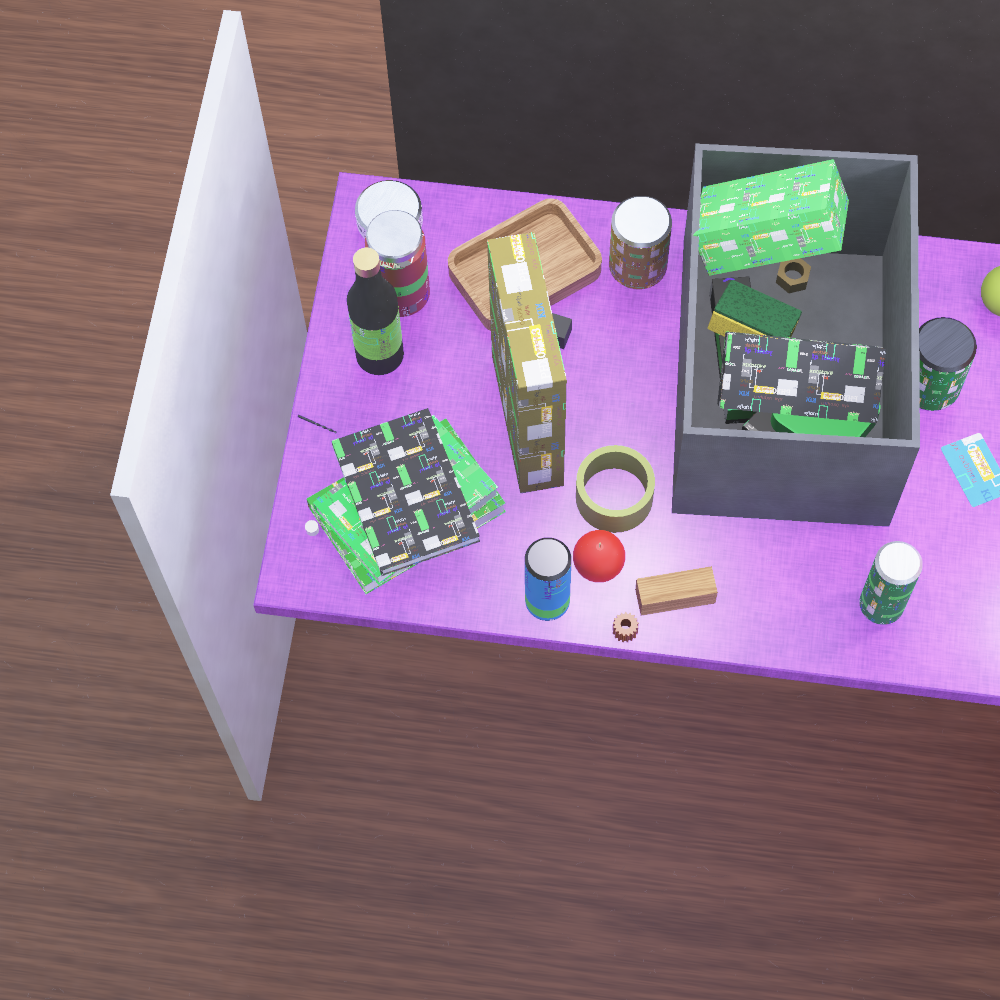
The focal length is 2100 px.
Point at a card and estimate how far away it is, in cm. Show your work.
Location: (974, 468)
Edges: (960, 440), (992, 499)
Apparent size = √((992 − 960)² + (499 − 440)²) = 67 px
Actual size ≈ 8.3 cm
Distance = focal length × actual size / apparent size = 2100 × 8.3 / 67 = 260.1 cm
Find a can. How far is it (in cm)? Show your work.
Location: (640, 242)
Edges: (610, 240), (669, 244)
Apparent size = √((669 − 610)² + (244 − 240)²) = 59 px
Actual size ≈ 7.2 cm
Distance = focal length × actual size / apparent size = 2100 × 7.2 / 59 = 256.3 cm
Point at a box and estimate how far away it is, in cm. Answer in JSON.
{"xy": [527, 362], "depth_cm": 229.0}
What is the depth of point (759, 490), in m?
2.441
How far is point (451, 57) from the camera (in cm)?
305.3
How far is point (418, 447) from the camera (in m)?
2.487
